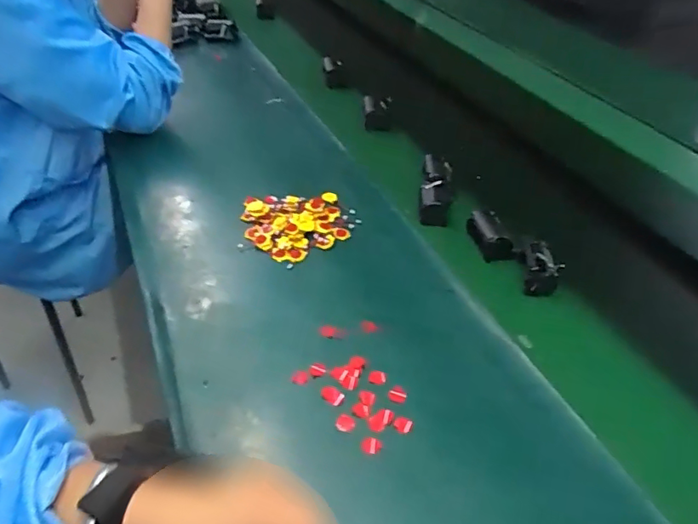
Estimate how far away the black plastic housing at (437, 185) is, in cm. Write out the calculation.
Endpoints: (439, 158), (432, 226)
True span ≈ 10.2 cm
Apparent span = √((439 − 432)² + (226 − 158)²) = 68 px
Focal length ≈ 530 px
Depth = focal length × true span ÷ apparent span = 530 × 10.2 ÷ 68 = 79.5 cm
